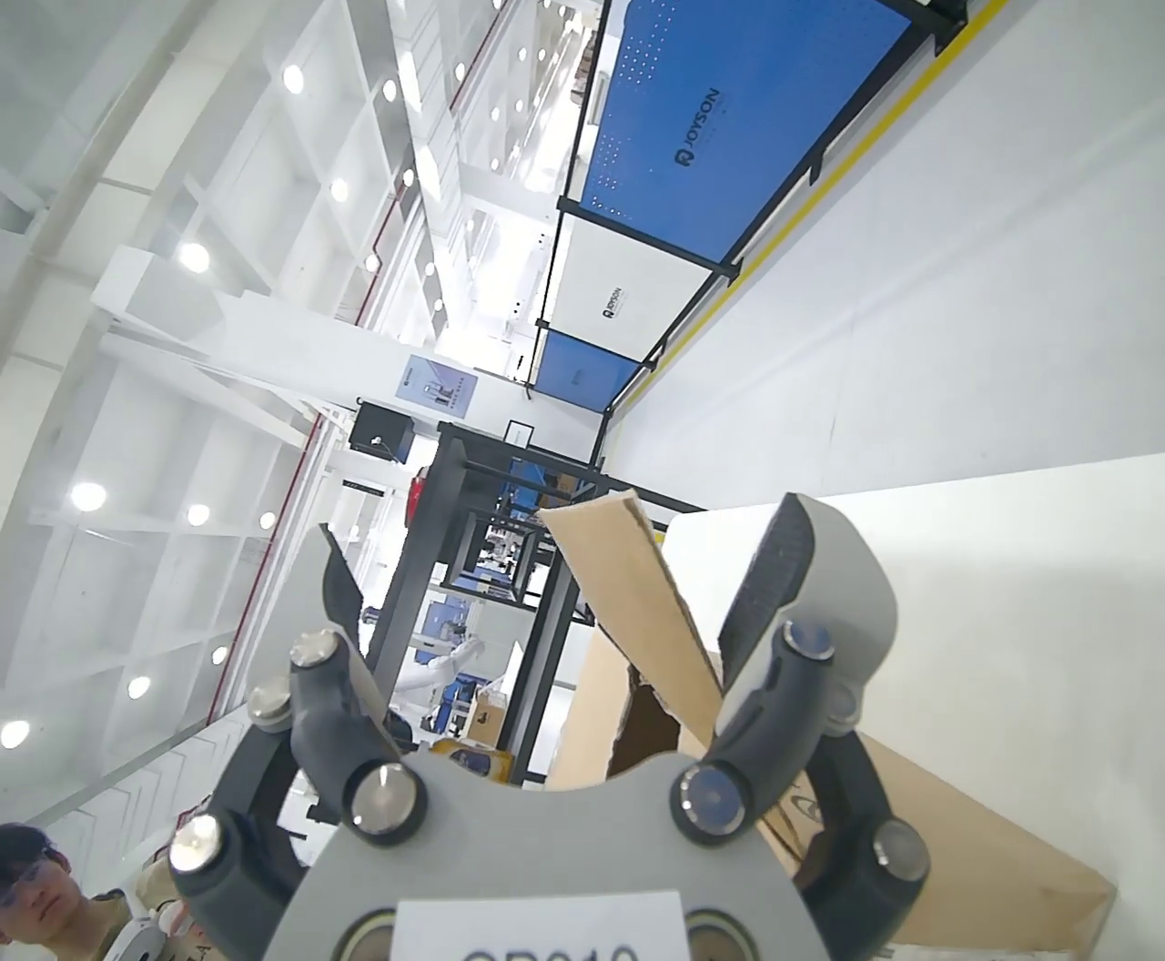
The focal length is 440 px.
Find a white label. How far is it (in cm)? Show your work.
Position in the image: (608, 925)
Endpoints: (395, 926), (684, 926)
Span in the image = 684 − 395 = 289 px
Physical span ≈ 3.2 cm
Depth = focal length × physical span / span in the image = 440 × 3.2 / 289 = 4.9 cm
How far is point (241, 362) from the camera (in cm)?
351.4
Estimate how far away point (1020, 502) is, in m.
0.23
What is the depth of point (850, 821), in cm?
6.8
